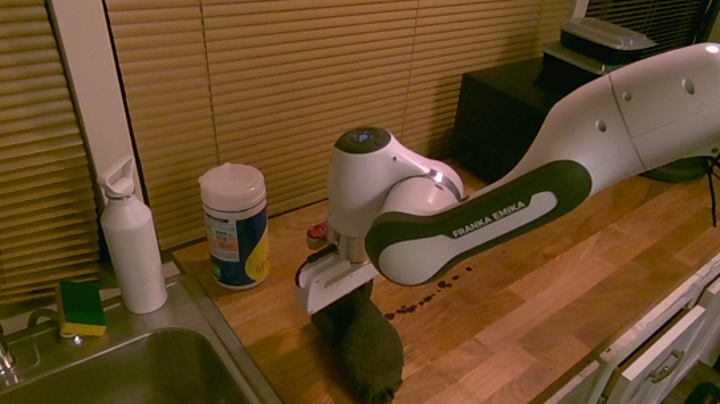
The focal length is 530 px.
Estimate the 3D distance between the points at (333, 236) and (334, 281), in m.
0.071
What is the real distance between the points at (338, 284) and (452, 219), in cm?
26.0
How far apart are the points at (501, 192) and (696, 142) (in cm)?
19.0
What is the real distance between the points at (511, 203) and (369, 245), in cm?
17.3
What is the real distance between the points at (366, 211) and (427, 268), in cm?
12.7
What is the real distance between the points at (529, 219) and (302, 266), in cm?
31.2
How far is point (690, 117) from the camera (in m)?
0.493
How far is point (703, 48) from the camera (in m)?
0.496
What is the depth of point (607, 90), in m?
0.527
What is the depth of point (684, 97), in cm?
49.0
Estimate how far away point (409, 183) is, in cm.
65.0
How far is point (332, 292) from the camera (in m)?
0.760
